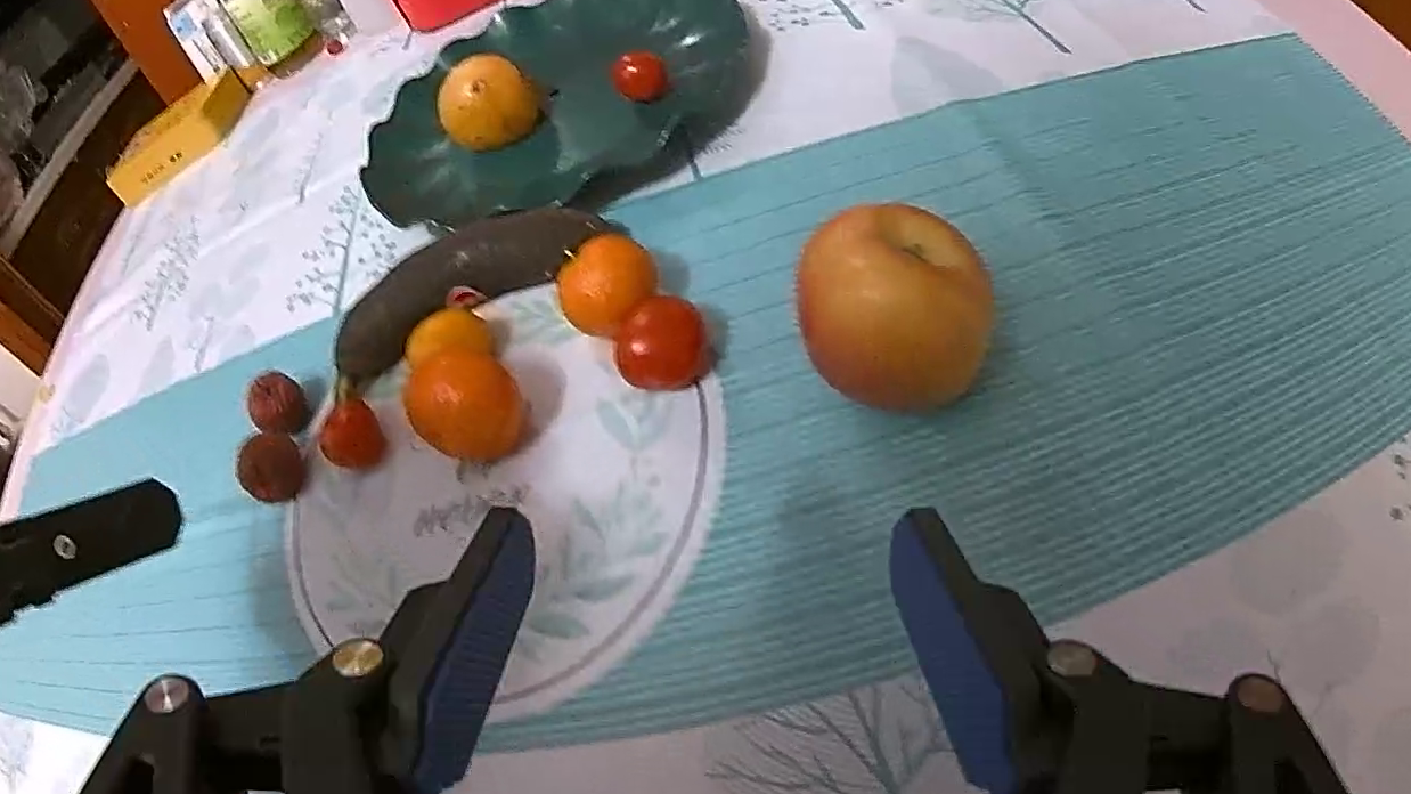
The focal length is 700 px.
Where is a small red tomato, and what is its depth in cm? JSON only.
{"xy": [661, 347], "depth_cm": 23.8}
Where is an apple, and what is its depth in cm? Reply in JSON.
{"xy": [895, 296], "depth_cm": 18.5}
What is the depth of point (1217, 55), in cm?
28.4
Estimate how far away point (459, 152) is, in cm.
38.2
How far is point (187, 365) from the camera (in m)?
0.359
